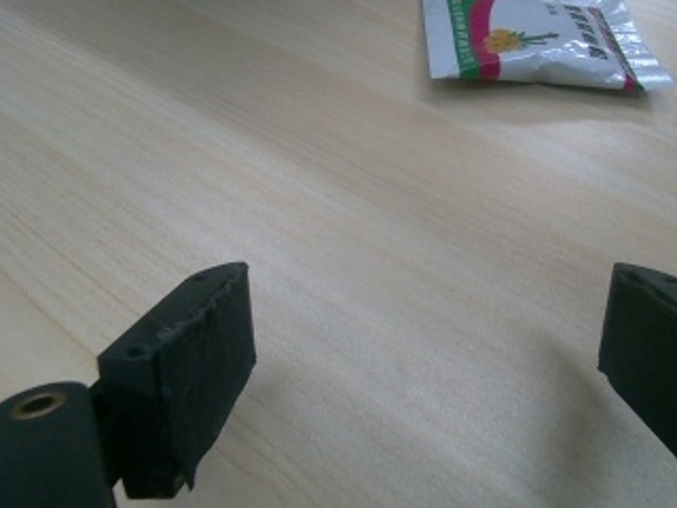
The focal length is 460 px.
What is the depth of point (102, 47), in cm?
17.3
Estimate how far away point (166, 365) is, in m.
0.061
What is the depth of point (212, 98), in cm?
15.8
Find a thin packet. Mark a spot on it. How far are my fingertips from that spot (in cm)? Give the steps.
Where the fingertips would meet: at (420, 280), depth ≈ 11.2 cm
Thin packet: at (532, 41), depth ≈ 16.0 cm
Forward = object depth - fingertip depth = 16.0 - 11.2 = 4.8 cm
Right of the fingertips ≈ 4.3 cm
Down from the fingertips ≈ -8.1 cm
Straight-line distance = √(forward² + right² + down²) = √(4.8² + 4.3² + (-8.1)²) = 10.4 cm
